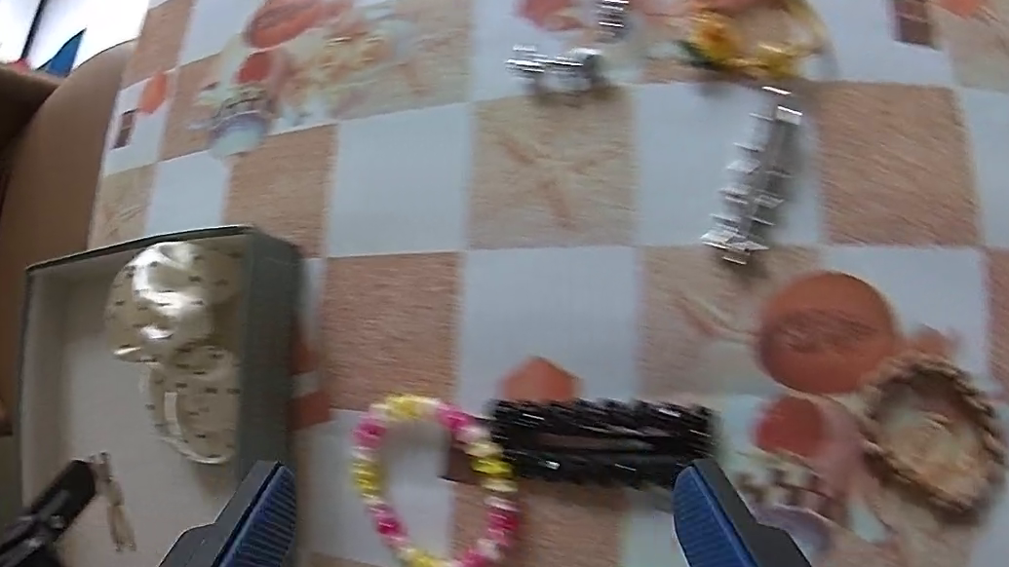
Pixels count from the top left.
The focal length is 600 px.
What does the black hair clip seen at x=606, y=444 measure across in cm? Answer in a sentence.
In reality, the black hair clip seen at x=606, y=444 is 2.9 cm wide.
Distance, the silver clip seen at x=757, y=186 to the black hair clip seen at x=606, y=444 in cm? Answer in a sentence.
In the real scene, the silver clip seen at x=757, y=186 and the black hair clip seen at x=606, y=444 are separated by 10.3 cm, point to point.
